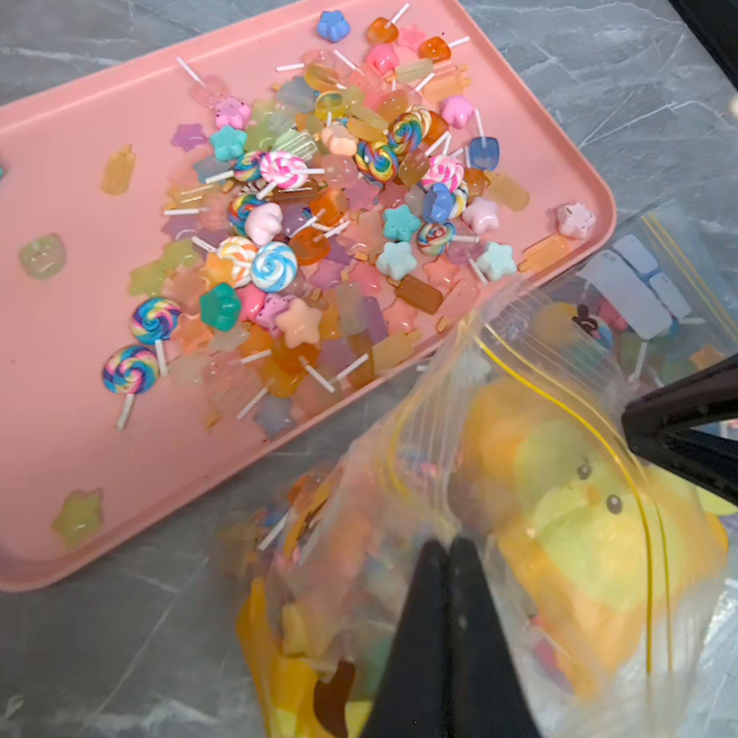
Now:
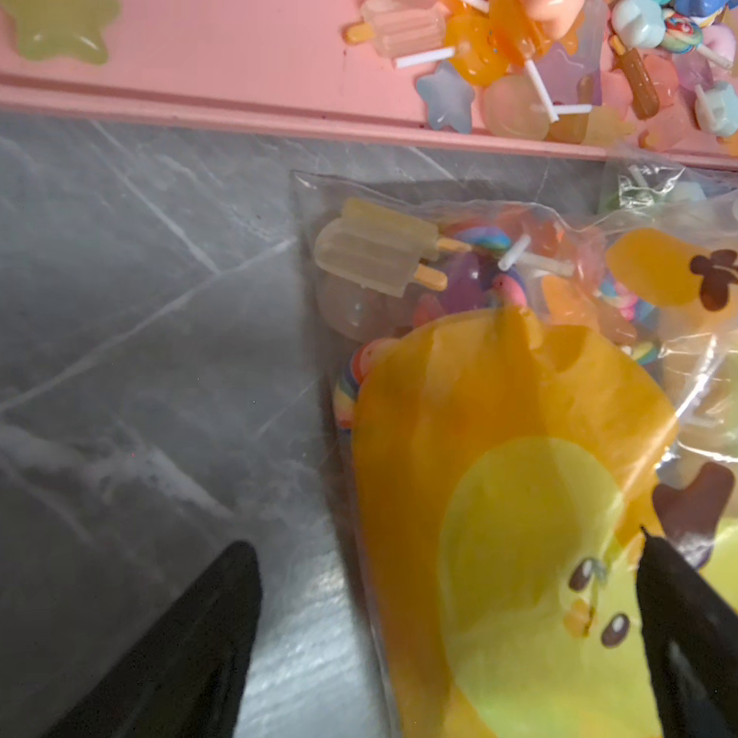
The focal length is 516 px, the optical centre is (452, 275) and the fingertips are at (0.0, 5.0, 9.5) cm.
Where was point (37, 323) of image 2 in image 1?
[106, 661]
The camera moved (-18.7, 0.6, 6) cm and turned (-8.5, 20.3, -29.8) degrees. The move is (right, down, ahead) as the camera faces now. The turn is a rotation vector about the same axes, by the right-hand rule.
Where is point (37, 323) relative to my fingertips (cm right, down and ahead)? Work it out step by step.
Same point in image 1: (106, 661)
Lens distortion: small
Without the rotation = (106, 661) rotated by (8.5, -20.3, 29.8) degrees = (-421, 352)
Shift in x = -421 - 37 = -458 px
Pixels from centre = -421 - 452 = -873 px
Depth = (focal length · move right - pixels from centre · move ahead) / shift = (516 · (-18.7) - (-873) · 6) / (-458) = (-9649.2 - (-5238)) / (-458) = -4411.2 / (-458) = 9.6 cm
Right of the camera = (x - centre x) · depth / focal length = (37 - 452) · 9.6 / 516 = -7.7 cm
Down from the camera = (y - centre y) · depth / focal length = (323 - 275) · 9.6 / 516 = 0.9 cm
Offset = (right, down, depth) - fingertips = (-7.7, 0.9, 9.6) - (0.0, 5.0, 9.5) = (-7.7, -4.1, 0.1) cm
Between the fingers? no
